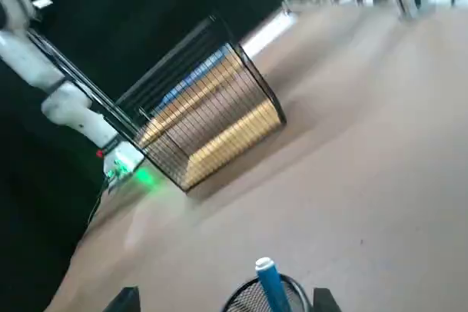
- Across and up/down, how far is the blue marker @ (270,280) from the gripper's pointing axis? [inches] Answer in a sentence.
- The alignment correction needed for the blue marker @ (270,280) in the gripper frame is 1.1 in to the right and 1.0 in down.
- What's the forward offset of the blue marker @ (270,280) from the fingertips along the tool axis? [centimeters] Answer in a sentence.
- The approach-axis offset between the TCP and the blue marker @ (270,280) is 6.6 cm.
